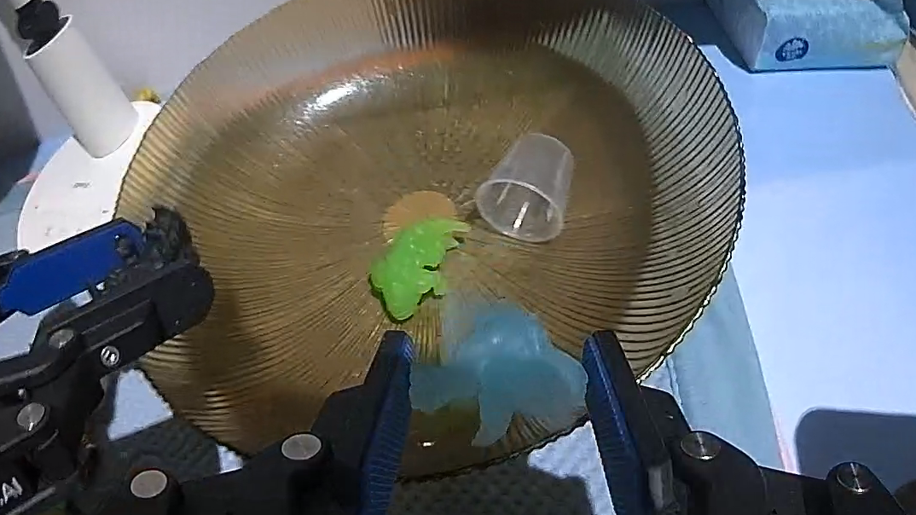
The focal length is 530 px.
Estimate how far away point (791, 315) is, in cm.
21.6
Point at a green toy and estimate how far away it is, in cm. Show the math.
Position in the image: (405, 274)
Edge pixels: (392, 242), (444, 282)
Size in pixels = √((444 - 392)² + (282 - 242)²) = 66 px
True size ≈ 3.0 cm
Depth = focal length × true size / size in pixels = 530 × 3.0 / 66 = 24.1 cm
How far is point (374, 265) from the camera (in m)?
0.241
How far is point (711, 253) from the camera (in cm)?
17.3
